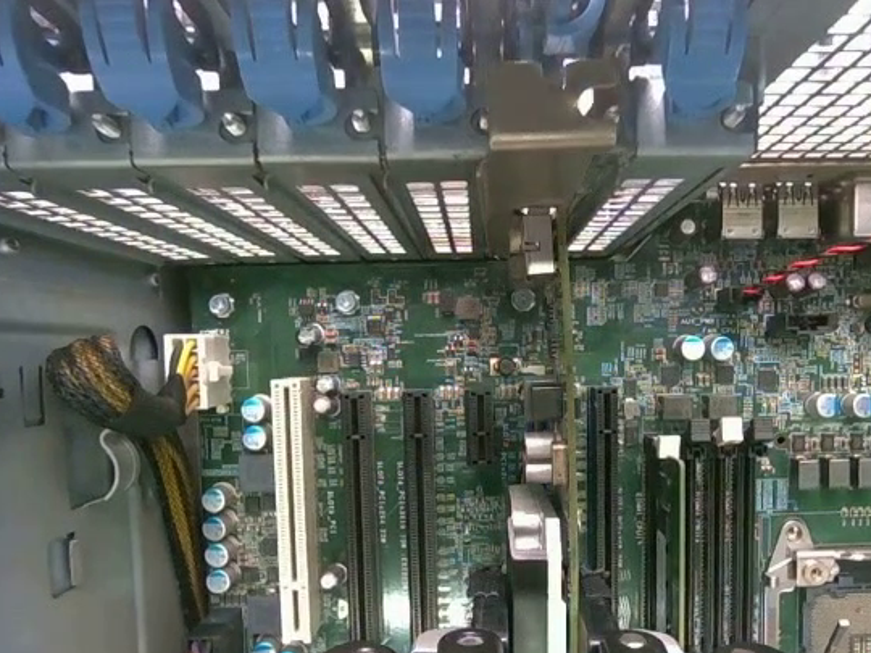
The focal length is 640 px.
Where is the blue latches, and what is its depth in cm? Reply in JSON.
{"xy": [423, 66], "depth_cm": 8.9}
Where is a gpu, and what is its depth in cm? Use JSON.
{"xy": [534, 550], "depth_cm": 14.0}
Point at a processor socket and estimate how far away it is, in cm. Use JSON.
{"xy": [865, 619], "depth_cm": 21.9}
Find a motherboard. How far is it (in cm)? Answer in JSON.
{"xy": [439, 339], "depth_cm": 21.2}
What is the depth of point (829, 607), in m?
0.219
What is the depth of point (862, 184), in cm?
18.5
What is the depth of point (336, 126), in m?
0.102
